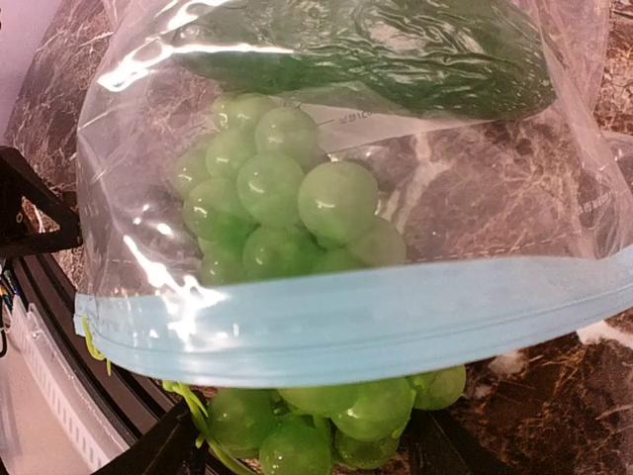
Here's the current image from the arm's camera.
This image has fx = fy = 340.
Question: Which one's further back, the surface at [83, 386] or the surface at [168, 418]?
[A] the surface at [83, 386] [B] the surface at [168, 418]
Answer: [A] the surface at [83, 386]

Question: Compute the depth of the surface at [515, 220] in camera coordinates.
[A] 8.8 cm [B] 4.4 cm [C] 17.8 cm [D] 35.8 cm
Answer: [A] 8.8 cm

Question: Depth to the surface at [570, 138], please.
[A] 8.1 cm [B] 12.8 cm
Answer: [A] 8.1 cm

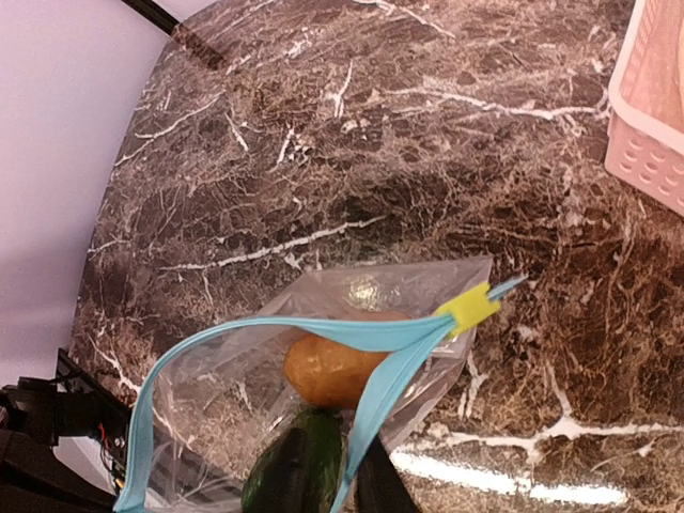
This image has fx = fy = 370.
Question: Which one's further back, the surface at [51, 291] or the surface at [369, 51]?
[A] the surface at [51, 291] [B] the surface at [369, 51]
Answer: [A] the surface at [51, 291]

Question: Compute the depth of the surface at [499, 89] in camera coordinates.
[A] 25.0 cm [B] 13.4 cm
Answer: [A] 25.0 cm

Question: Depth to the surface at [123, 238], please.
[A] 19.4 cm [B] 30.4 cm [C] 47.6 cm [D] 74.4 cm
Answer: [C] 47.6 cm

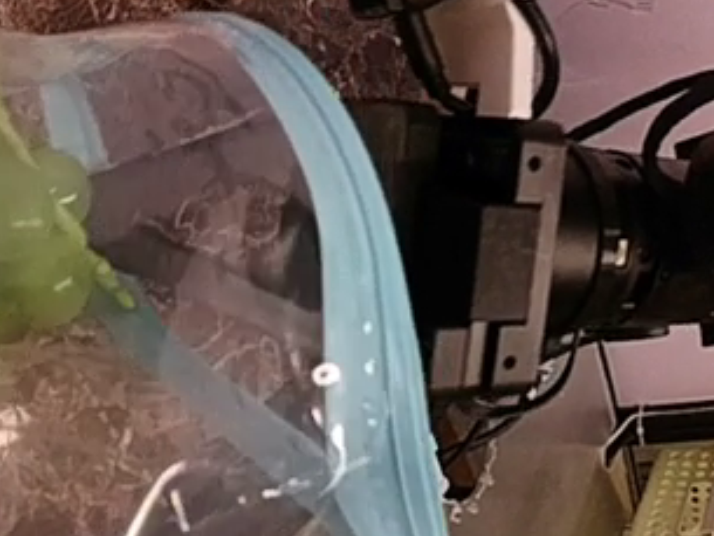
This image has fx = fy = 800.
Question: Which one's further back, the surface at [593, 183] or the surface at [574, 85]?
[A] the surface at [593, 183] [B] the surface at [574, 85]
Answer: [B] the surface at [574, 85]

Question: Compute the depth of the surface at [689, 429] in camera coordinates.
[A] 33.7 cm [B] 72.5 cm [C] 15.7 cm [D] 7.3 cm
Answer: [B] 72.5 cm

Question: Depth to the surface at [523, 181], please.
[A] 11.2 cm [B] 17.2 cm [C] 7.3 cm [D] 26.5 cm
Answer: [B] 17.2 cm

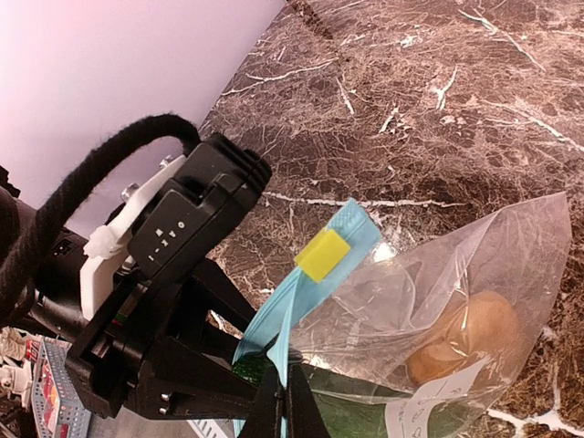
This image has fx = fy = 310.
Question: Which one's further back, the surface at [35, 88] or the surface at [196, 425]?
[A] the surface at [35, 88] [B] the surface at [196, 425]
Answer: [A] the surface at [35, 88]

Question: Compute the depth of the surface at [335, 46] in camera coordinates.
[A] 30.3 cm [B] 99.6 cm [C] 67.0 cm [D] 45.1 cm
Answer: [D] 45.1 cm

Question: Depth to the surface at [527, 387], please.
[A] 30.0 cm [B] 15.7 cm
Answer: [B] 15.7 cm

